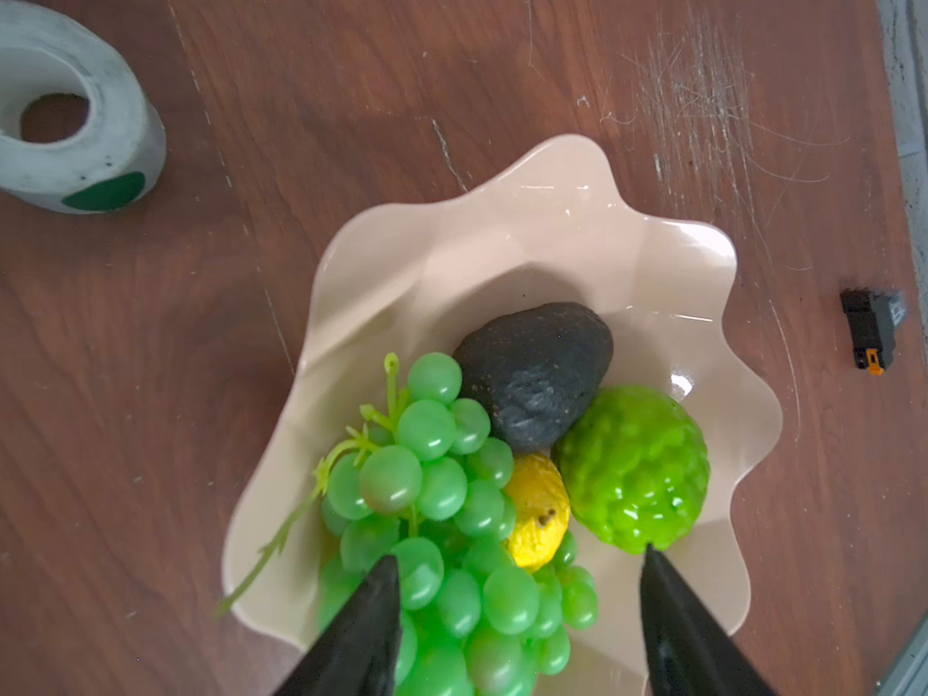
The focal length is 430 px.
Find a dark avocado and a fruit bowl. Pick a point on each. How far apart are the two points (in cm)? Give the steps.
Dark avocado: pixel (536, 357), depth: about 18.2 cm
Fruit bowl: pixel (425, 270), depth: about 18.4 cm
Gap across the image: about 5.9 cm
Depth gap = 18.4 - 18.2 = 0.2 cm
Straight-line distance = sqrt(gap across the image^2 + depth gap^2) = sqrt(5.9^2 + 0.2^2) = 5.9 cm
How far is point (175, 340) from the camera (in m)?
0.17
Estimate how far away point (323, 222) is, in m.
0.20
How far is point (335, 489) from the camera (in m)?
0.14
